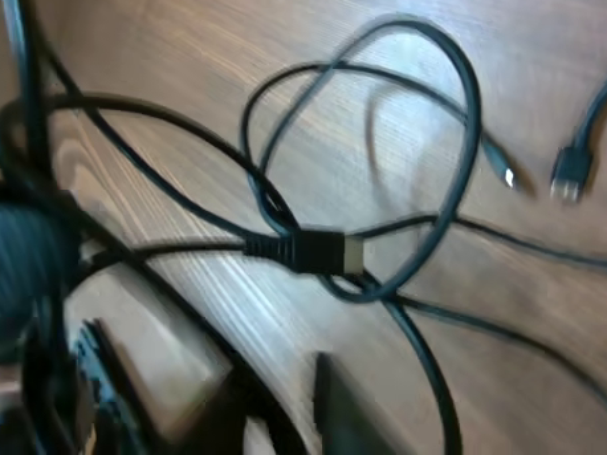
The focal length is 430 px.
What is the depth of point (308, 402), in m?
0.328
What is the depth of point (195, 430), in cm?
6.0
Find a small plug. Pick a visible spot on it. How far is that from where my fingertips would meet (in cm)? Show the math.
Where the fingertips would meet: at (284, 373), depth: about 9.5 cm
Small plug: at (571, 170), depth: about 22.1 cm
Ahead = object depth - fingertip depth = 22.1 - 9.5 = 12.6 cm
Right of the fingertips: about 14.9 cm
Down from the fingertips: about -5.8 cm
Straight-line distance = sqrt(ahead^2 + right^2 + down^2) = sqrt(12.6^2 + 14.9^2 + (-5.8)^2) = 20.4 cm
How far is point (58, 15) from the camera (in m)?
0.695
